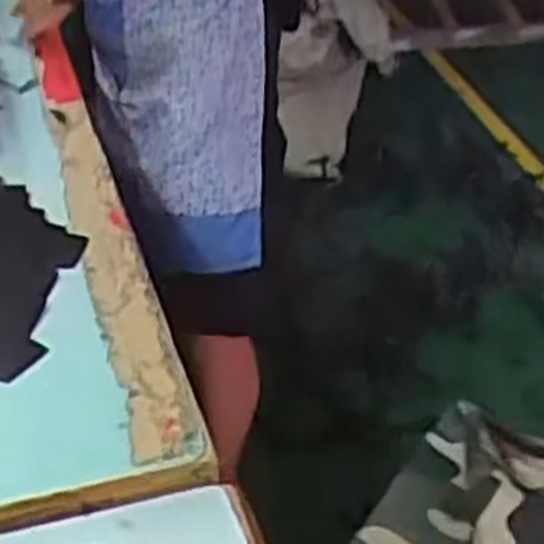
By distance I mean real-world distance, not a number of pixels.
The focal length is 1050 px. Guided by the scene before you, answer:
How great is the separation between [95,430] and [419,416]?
1.159m

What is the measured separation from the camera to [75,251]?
979 millimetres

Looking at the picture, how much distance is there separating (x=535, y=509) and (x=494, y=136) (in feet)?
8.650

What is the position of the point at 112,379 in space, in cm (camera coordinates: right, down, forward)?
(-12.8, 8.6, 83.2)

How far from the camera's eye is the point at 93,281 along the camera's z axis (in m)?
0.935

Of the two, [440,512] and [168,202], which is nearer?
[440,512]

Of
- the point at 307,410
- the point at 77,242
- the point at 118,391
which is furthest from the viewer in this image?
the point at 307,410

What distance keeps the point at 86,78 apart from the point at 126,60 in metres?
0.060

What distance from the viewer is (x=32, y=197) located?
104.4cm

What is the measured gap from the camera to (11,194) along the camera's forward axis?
1.048m

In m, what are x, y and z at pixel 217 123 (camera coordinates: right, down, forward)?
(-0.068, -0.185, 1.312)

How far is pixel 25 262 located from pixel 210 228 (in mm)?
416

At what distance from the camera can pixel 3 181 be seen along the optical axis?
1072 millimetres

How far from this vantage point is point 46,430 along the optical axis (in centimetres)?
80.3

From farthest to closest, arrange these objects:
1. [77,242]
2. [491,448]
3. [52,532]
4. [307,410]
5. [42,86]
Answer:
[307,410] > [42,86] > [77,242] > [52,532] > [491,448]

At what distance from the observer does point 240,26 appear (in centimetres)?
126.4

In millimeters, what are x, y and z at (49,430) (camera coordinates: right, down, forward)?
(-173, 123, 803)

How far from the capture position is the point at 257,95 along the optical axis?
1.323 metres

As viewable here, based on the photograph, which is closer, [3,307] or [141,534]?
[141,534]

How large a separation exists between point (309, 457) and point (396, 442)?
18.5 centimetres

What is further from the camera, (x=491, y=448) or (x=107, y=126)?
(x=107, y=126)

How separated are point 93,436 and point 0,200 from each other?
34.1 cm

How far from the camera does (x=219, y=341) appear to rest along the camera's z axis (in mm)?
1368
